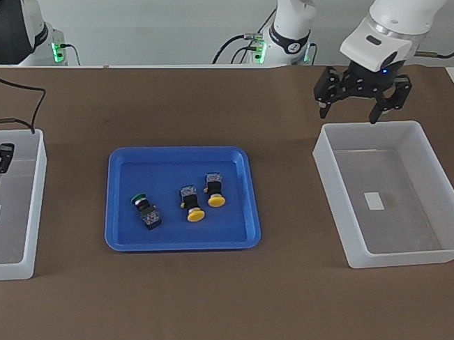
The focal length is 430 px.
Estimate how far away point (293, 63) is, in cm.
137.0
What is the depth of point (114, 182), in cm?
98.9
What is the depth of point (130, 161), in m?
1.047
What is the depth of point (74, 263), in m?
0.897
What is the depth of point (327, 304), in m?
0.859
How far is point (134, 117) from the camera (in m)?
1.137
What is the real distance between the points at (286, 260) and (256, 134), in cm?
34.0
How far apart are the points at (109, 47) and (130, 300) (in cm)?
139.4
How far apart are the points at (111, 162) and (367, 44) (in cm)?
60.9
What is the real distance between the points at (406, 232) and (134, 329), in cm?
63.3
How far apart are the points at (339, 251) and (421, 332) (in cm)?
20.5
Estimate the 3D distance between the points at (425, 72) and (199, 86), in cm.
66.9
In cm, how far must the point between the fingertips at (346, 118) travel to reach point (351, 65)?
12.8
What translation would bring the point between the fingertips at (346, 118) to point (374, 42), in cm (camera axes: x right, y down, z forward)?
-3.6, -9.6, -18.0
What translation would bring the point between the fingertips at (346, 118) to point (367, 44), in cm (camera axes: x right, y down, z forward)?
-4.5, -9.5, -17.9
